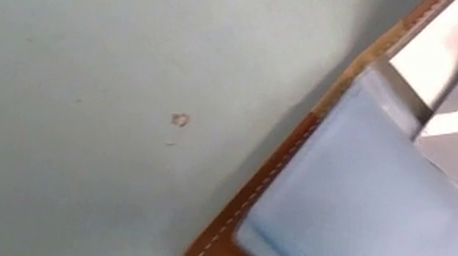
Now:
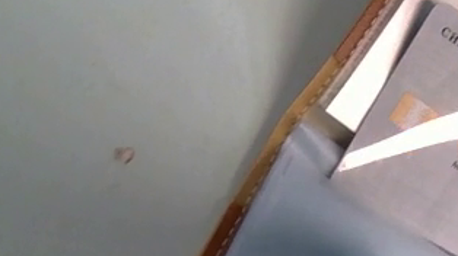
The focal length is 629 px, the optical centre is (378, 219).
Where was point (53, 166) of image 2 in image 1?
[122, 125]
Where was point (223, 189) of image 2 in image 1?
[260, 155]
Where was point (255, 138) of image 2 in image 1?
[288, 115]
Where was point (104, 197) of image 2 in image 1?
[162, 153]
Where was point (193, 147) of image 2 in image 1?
[236, 118]
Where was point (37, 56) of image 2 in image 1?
[113, 33]
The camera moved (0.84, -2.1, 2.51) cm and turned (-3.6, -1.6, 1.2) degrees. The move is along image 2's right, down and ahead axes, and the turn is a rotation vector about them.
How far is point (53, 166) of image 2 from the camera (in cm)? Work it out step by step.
In image 1: (122, 125)
Lens distortion: small
Without the rotation = (122, 125) rotated by (3.6, 1.6, -1.2) degrees = (137, 91)
Shift in x = 137 - 53 = 84 px
Pixels from centre = 137 - 378 = -241 px
Depth = (focal length * move right - pixels from centre * move ahead) / shift = (629 * 0.84 - (-241) * 2.51) / 84 = (528.36 - (-604.91)) / 84 = 1133.27 / 84 = 13.5 cm
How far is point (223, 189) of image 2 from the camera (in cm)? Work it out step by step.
In image 1: (260, 155)
Lens distortion: small
Without the rotation = (260, 155) rotated by (3.6, 1.6, -1.2) degrees = (275, 117)
Shift in y = 117 - 189 = -72 px
Pixels from centre = 117 - 219 = -102 px
Depth = (focal length * move down - pixels from centre * move ahead) / shift = (629 * (-2.1) - (-102) * 2.51) / (-72) = (-1320.9 - (-256.02)) / (-72) = -1064.88 / (-72) = 14.8 cm
